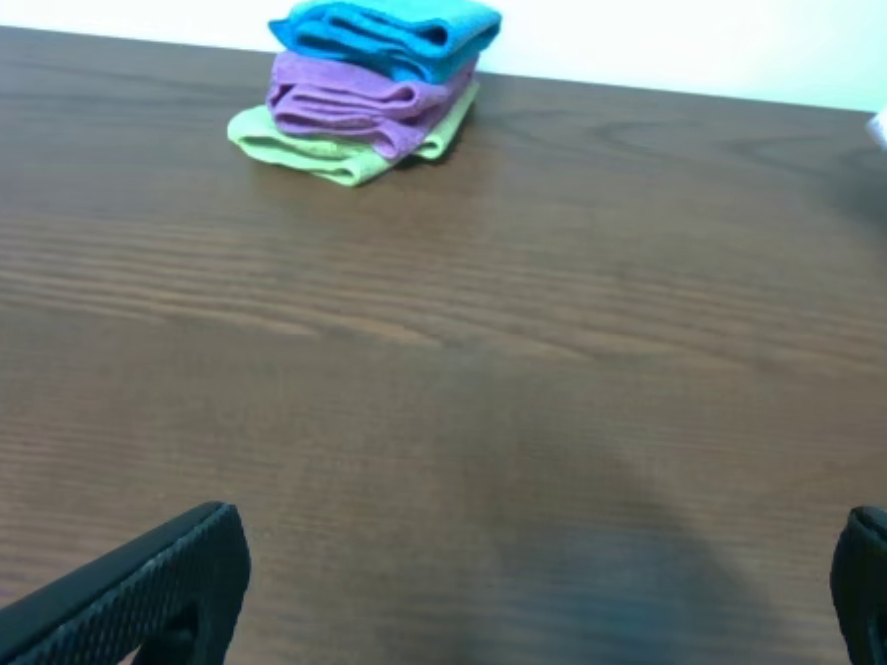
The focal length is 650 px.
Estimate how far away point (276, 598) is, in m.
0.225
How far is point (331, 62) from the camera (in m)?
0.418
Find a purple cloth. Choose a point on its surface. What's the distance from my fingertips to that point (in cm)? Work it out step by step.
Where the fingertips would meet: pixel (528, 539), depth: about 9.5 cm
Purple cloth: pixel (329, 99), depth: about 41.0 cm
Ahead = object depth - fingertip depth = 41.0 - 9.5 = 31.5 cm
Right of the fingertips: about -13.1 cm
Down from the fingertips: about -17.0 cm
Distance = sqrt(ahead^2 + right^2 + down^2) = sqrt(31.5^2 + (-13.1)^2 + (-17.0)^2) = 38.1 cm
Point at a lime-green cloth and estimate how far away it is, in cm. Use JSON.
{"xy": [343, 161], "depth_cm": 42.1}
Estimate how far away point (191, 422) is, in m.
0.276
